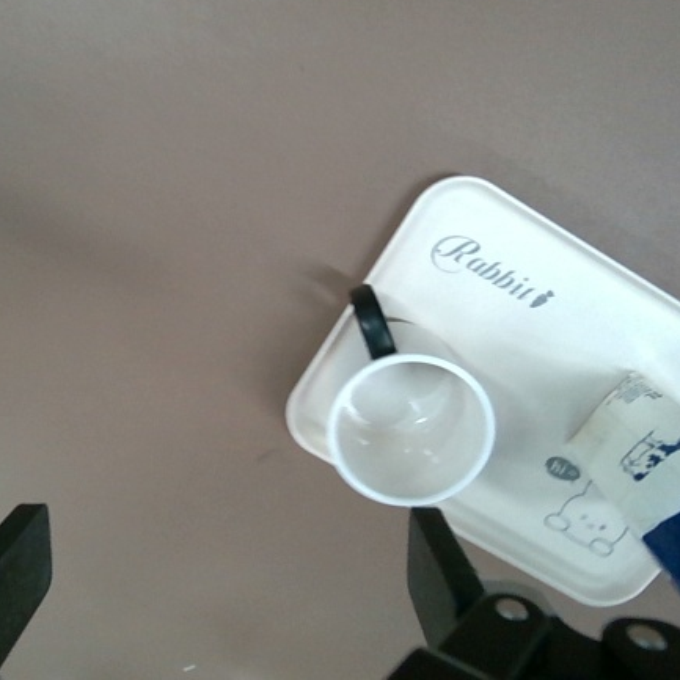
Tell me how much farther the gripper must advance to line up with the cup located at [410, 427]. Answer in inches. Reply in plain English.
The cup located at [410, 427] lies ahead of the gripper tips, along the gripper axis, by 10.6 in.
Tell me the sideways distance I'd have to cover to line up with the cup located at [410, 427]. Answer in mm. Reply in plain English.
With respect to the gripper tips, the lateral displacement of the cup located at [410, 427] is 113 mm to the right.
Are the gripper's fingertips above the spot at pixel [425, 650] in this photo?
Yes.
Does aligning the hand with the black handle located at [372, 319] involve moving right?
Yes.
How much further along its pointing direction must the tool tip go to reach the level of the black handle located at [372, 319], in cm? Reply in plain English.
The axial distance from the jaws to the black handle located at [372, 319] is 19.3 cm.
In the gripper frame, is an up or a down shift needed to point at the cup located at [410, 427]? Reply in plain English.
In the end effector's frame, pointing straight at the cup located at [410, 427] requires the gripper to move down.
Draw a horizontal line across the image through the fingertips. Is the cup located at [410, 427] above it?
Yes.
